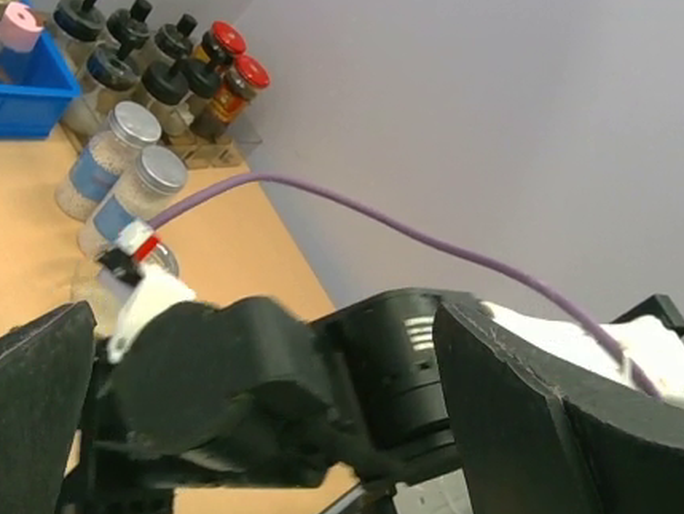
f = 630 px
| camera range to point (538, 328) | 34 centimeters |
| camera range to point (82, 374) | 14 centimeters |
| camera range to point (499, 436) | 11 centimeters |
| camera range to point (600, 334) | 37 centimeters |
